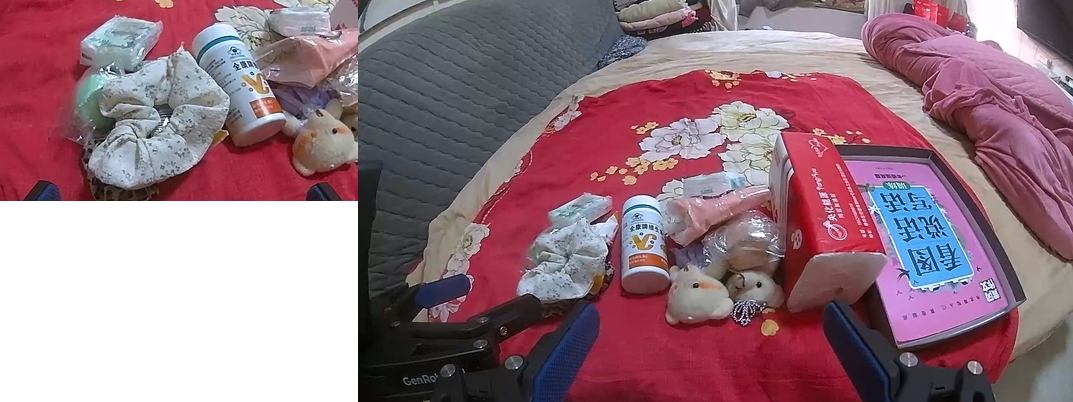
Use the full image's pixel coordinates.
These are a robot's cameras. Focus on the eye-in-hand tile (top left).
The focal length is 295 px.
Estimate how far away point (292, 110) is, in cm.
25.8
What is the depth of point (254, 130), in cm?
22.5
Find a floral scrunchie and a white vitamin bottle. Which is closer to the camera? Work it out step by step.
Floral scrunchie: pixel (153, 121), depth ≈ 20.2 cm
White vitamin bottle: pixel (241, 85), depth ≈ 23.8 cm
Depths: 20.2 < 23.8
Answer: floral scrunchie
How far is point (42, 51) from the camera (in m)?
0.280
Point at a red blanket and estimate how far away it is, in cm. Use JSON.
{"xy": [38, 21], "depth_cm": 30.8}
